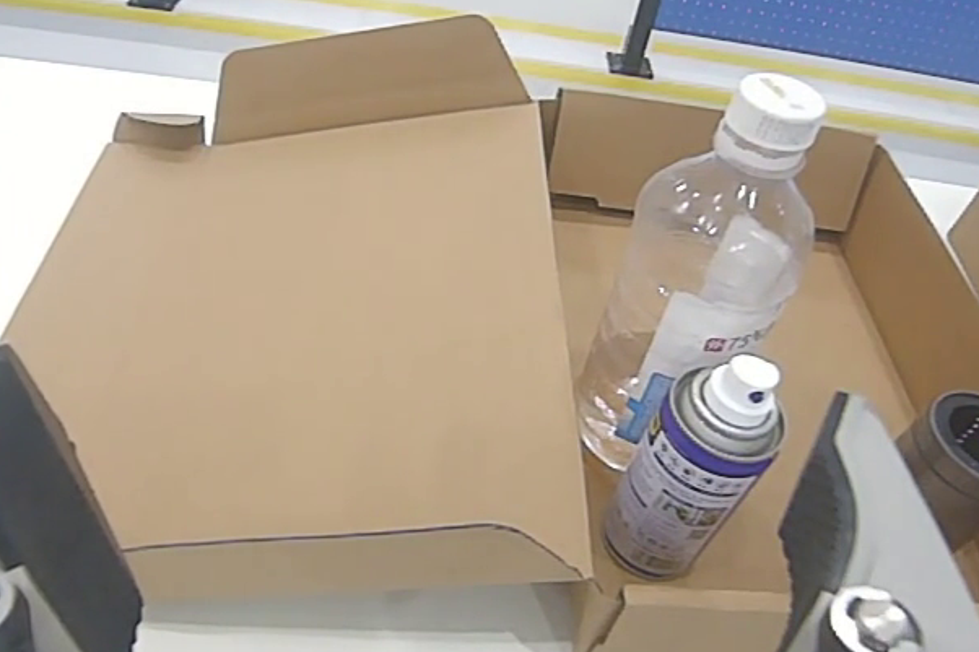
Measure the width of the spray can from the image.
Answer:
Roughly 41 mm
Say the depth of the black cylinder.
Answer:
Roughly 324 mm
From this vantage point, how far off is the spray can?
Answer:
Roughly 277 mm
